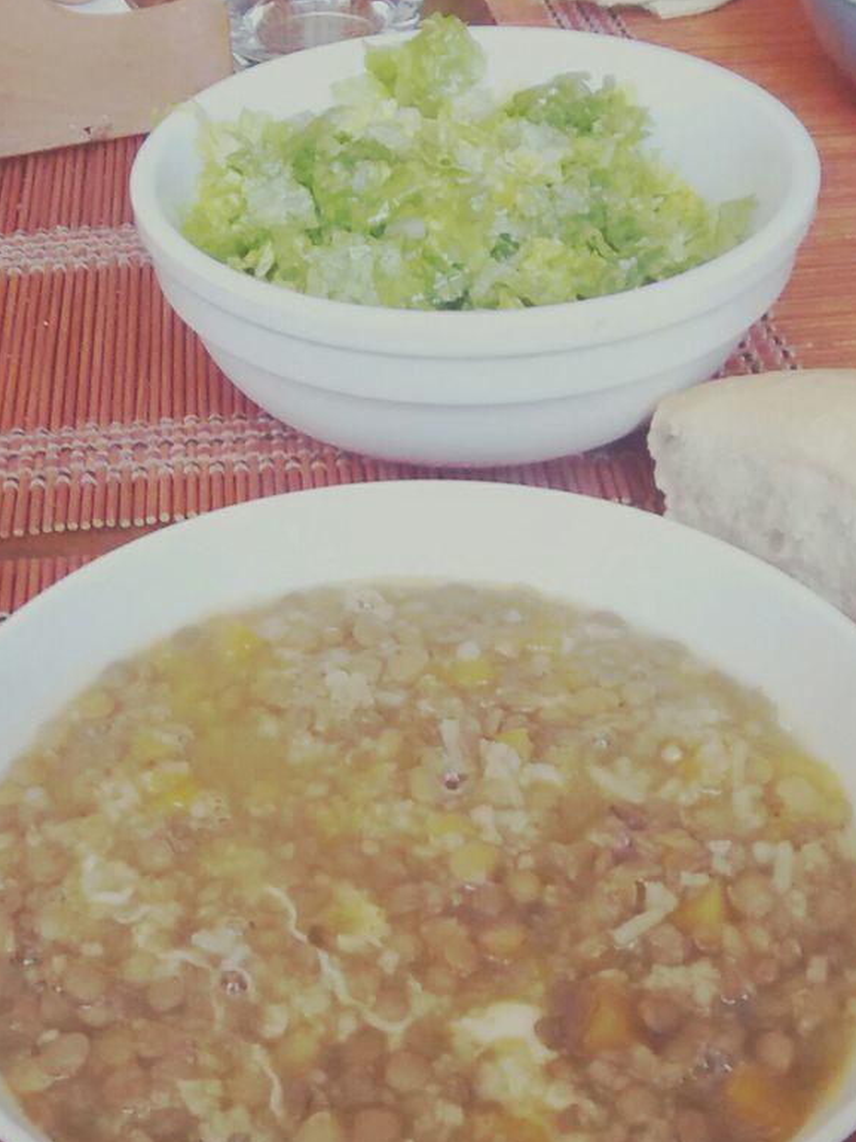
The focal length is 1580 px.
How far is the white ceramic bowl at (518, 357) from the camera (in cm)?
33.8
